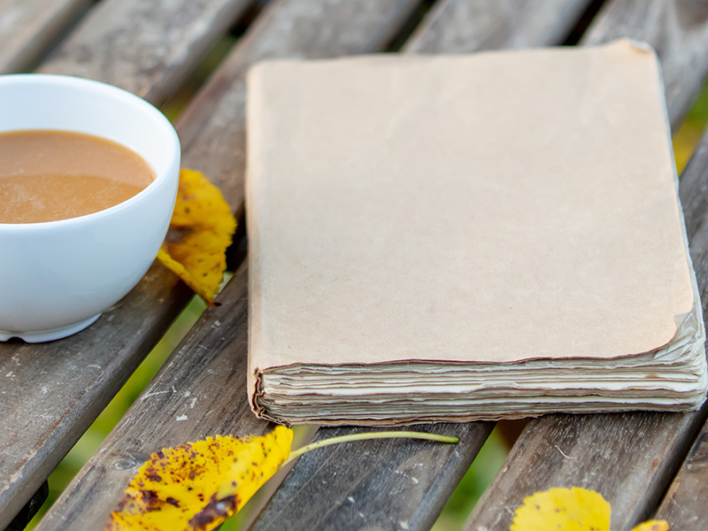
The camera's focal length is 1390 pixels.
The notebook measures 14.2 cm across.
From the look of it, the leaf stem at (372, 435) is 42.5 cm from the camera.
Lengthwise, the leaf stem at (372, 435) comes in at around 5.3 cm.
